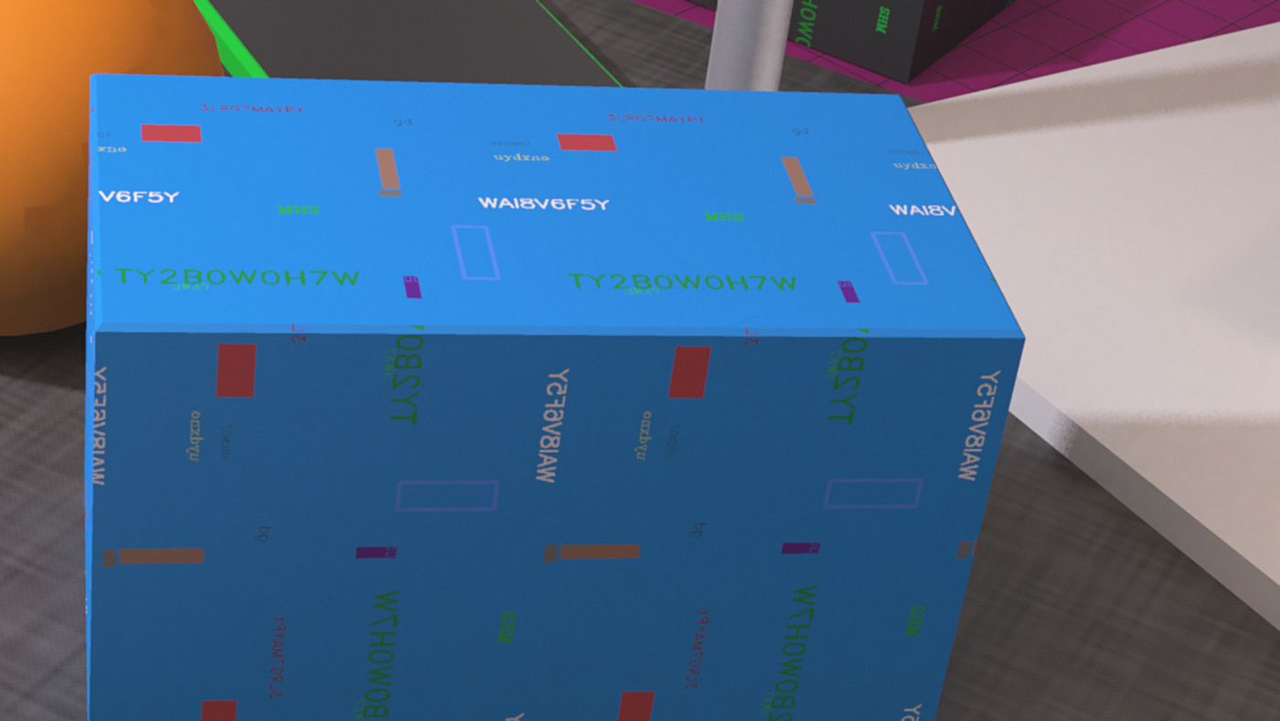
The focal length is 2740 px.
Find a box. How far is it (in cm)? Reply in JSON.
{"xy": [528, 403], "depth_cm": 35.0}
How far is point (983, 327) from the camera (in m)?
0.357
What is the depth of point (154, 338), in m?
0.335
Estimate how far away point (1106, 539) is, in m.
0.447
